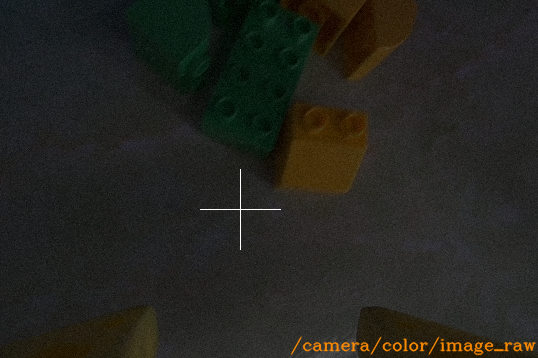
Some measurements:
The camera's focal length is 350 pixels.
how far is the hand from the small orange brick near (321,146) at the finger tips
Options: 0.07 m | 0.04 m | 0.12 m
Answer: 0.07 m
